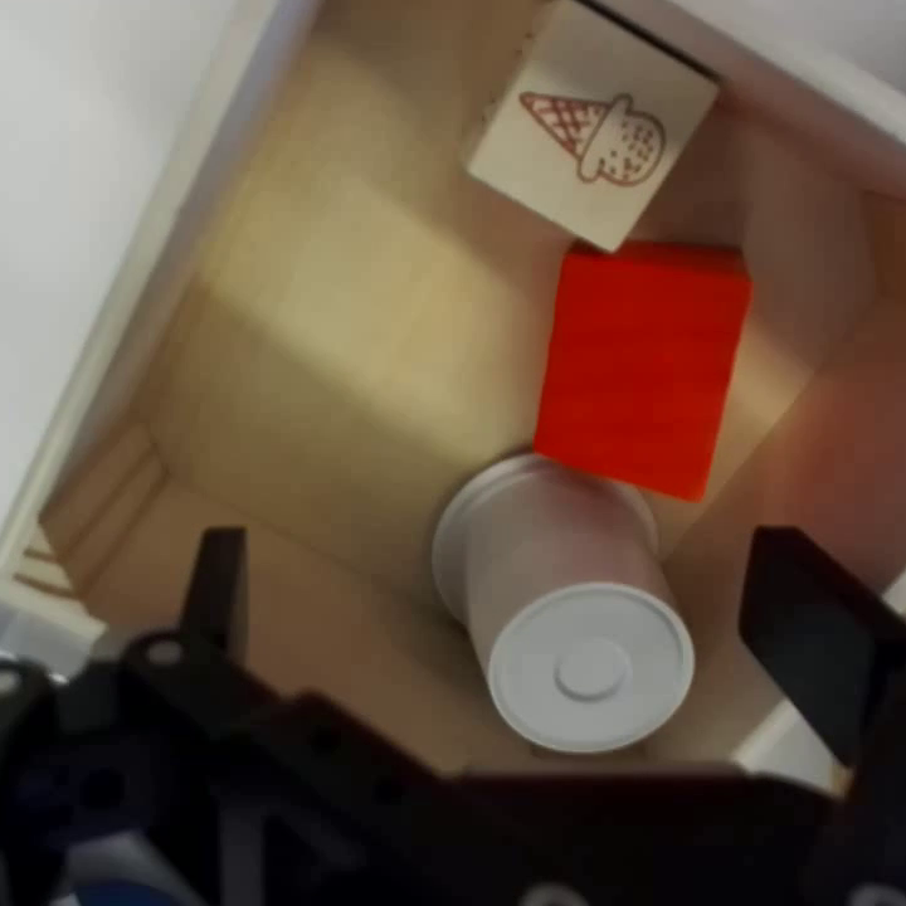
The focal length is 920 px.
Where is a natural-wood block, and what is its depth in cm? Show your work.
Position in the image: (594, 126)
Endpoints: (512, 79), (668, 173)
Apparent size = sqrt((668 - 512)**2 + (173 - 79)**2) = 182 px
True size ~ 3.1 cm
Depth = focal length * true size / apparent size = 920 * 3.1 / 182 = 15.7 cm
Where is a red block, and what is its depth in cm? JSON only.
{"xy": [644, 365], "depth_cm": 17.8}
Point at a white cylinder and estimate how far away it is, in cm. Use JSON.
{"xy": [588, 667], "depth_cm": 17.4}
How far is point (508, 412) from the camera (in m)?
0.20
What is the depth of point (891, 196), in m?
0.17
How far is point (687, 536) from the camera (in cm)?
21.1
